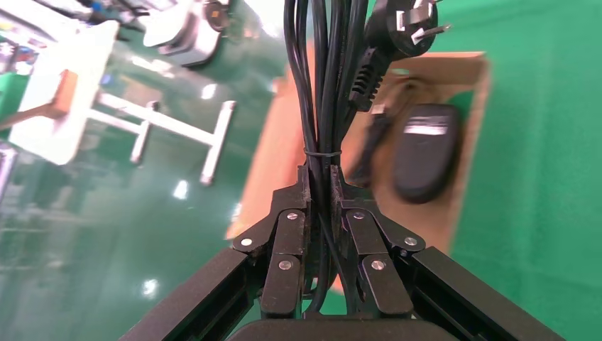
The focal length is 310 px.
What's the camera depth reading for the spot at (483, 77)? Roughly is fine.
0.29 m
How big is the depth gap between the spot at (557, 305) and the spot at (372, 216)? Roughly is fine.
0.12 m
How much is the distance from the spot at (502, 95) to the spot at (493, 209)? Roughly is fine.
0.11 m
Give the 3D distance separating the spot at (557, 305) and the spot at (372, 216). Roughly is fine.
0.23 m
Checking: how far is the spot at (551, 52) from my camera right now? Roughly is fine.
0.28 m
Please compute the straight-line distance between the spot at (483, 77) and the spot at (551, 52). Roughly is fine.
0.06 m
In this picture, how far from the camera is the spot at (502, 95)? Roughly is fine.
0.30 m
